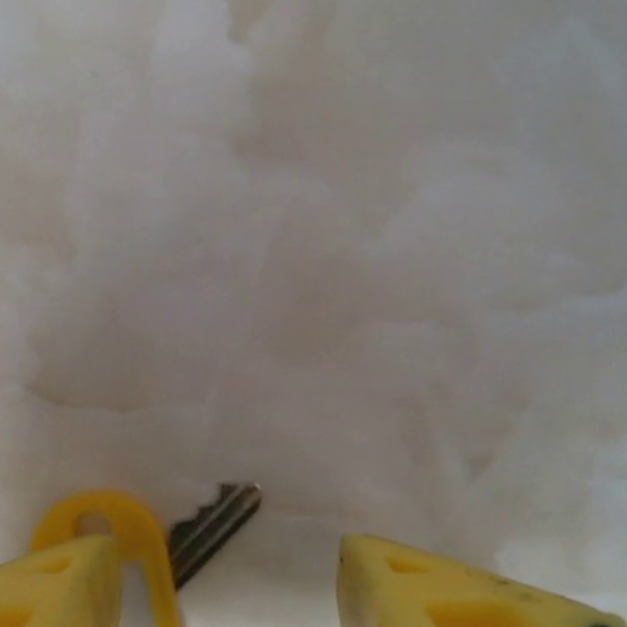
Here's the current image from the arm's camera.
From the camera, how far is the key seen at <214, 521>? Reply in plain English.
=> Around 0.099 metres.
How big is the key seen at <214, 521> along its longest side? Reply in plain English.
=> Best guess, 0.019 metres.
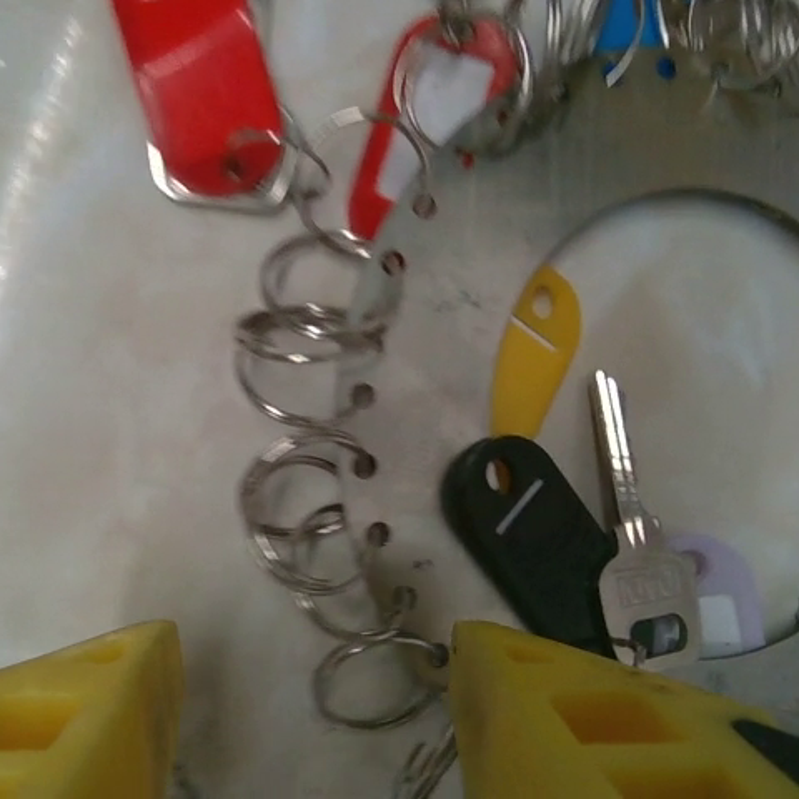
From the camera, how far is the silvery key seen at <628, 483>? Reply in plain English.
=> Around 0.121 metres.
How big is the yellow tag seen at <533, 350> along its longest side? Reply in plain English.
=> Best guess, 0.031 metres.
